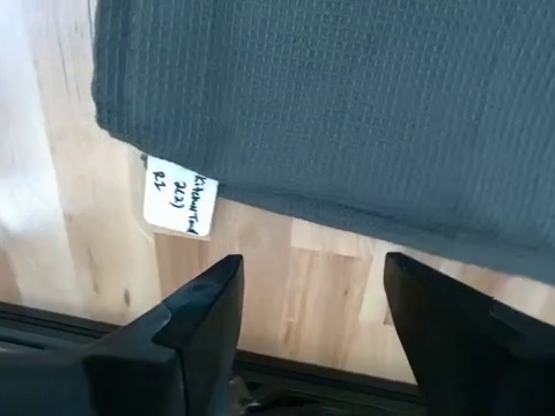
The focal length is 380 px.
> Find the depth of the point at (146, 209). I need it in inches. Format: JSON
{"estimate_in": 7.9}
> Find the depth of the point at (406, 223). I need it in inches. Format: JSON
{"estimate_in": 6.8}
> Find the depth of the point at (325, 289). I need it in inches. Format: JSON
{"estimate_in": 8.2}
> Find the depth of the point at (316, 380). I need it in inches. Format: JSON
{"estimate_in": 9.0}
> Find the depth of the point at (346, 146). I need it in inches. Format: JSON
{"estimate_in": 5.9}
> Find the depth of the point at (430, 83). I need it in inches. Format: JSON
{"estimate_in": 5.7}
